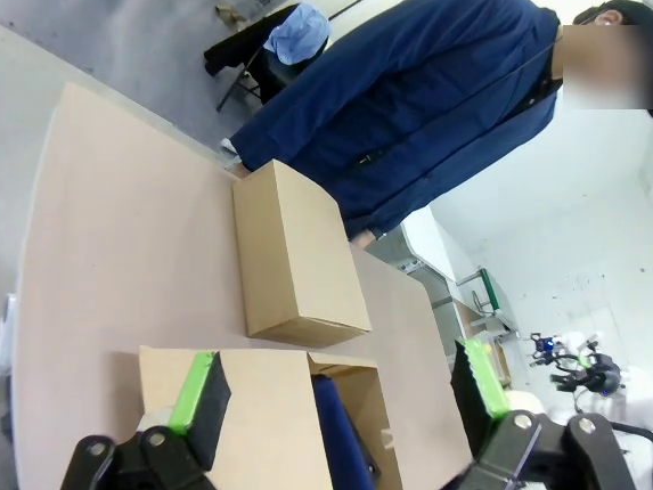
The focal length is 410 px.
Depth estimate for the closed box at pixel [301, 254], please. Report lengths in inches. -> about 21 in
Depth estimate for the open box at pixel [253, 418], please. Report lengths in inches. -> about 15 in
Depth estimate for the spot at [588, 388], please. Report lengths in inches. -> about 31 in
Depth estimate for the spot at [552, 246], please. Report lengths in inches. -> about 129 in
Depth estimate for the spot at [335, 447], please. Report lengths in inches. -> about 17 in
